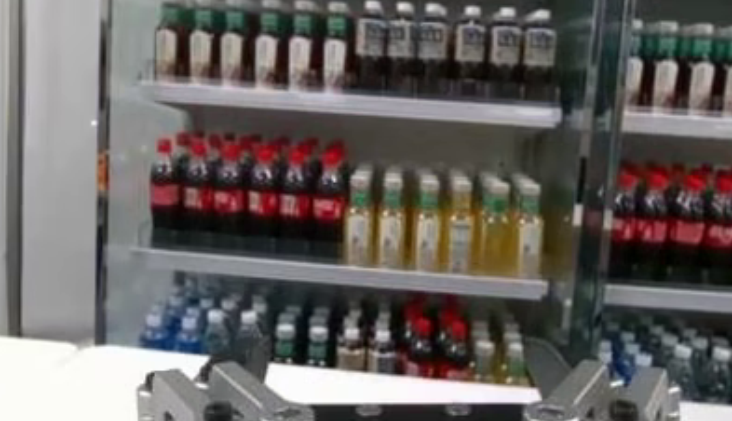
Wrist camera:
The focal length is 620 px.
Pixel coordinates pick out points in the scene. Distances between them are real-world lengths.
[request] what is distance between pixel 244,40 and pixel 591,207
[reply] 0.79 m
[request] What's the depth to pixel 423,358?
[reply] 1.32 m
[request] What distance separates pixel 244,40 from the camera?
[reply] 1.31 m
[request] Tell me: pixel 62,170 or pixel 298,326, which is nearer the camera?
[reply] Pixel 298,326
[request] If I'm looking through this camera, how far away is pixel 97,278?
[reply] 1.25 m
